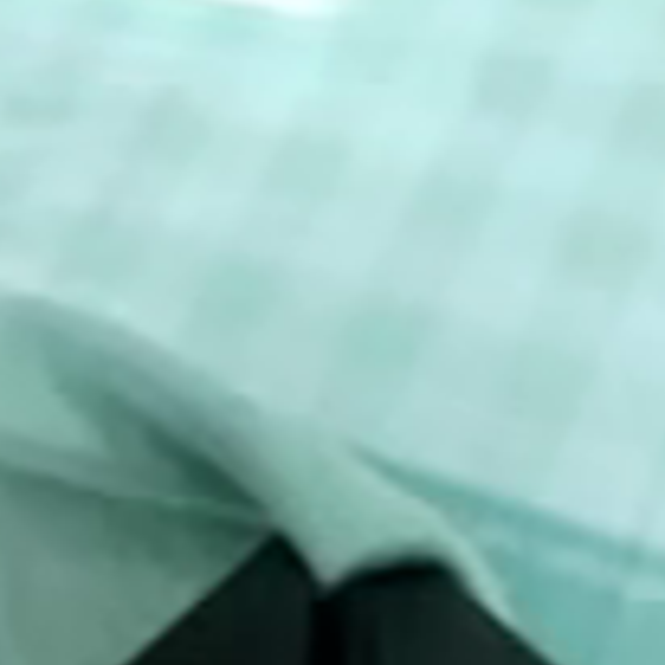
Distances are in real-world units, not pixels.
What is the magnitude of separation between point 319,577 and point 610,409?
499mm

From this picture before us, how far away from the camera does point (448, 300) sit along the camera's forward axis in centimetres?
69.7

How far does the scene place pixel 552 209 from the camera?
710 millimetres

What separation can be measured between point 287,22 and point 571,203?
0.632 ft

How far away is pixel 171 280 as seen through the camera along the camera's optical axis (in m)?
0.729

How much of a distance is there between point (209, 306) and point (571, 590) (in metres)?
0.221

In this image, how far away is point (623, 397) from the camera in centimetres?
65.8

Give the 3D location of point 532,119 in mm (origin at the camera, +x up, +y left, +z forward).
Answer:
(107, -100, 736)

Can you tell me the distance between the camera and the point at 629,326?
674mm

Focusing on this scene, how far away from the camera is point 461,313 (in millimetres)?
693

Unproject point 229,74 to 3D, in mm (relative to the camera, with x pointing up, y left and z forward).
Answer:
(138, 55, 783)

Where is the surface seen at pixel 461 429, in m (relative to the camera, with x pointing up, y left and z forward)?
(-0.043, -0.058, 0.667)

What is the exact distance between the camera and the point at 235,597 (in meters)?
0.164

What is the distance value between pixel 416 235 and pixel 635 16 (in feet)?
0.548

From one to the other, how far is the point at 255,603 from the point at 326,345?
0.539m

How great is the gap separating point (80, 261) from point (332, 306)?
134mm

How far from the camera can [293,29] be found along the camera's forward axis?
2.590ft

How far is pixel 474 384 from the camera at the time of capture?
26.57 inches
